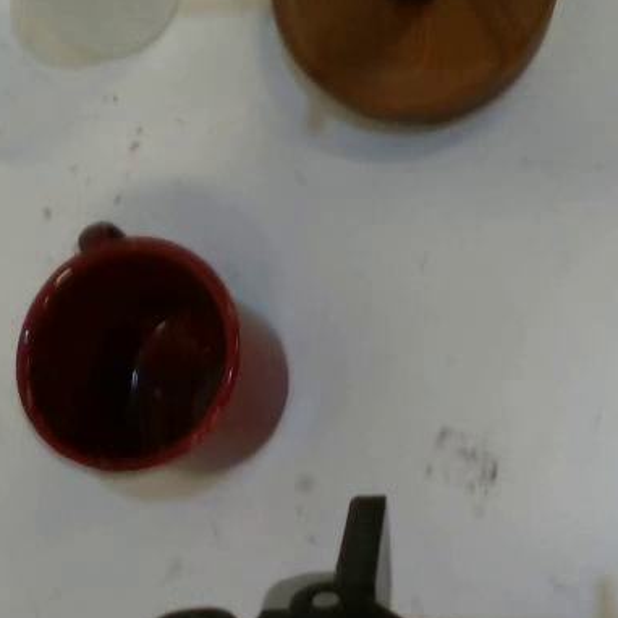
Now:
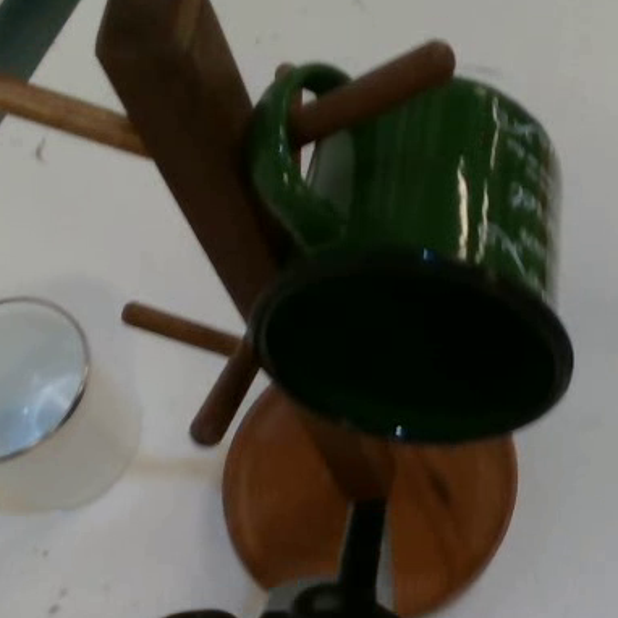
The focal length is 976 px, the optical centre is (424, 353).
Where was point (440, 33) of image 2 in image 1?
out of view
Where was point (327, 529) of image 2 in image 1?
[379, 31]
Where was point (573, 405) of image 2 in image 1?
out of view
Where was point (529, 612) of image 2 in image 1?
[582, 83]
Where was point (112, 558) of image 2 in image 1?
[178, 95]
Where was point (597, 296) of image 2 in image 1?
out of view
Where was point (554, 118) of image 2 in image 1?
out of view
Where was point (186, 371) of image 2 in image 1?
out of view
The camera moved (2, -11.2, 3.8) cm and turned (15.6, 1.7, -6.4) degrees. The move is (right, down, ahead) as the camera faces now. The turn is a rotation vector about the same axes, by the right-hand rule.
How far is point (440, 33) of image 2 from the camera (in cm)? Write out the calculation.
Match in image 1: out of view, so can't triangulate
Estimated depth ≈ 64.4 cm
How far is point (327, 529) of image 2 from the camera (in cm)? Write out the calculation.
Match in image 1: (379, 31)
Lens distortion: small
Without the rotation = (379, 31) rotated by (-15.6, -1.7, 6.4) degrees = (373, 303)
Shift in y = 303 − 529 = -226 px
Pixels from centre = 303 − 353 = -50 px
Depth = (focal length × move down − pixels from centre × move ahead) / shift = (976 × (-11.2) − (-50) × 3.8) / (-226) = (-10931.2 − (-190)) / (-226) = -10741.2 / (-226) = 47.5 cm
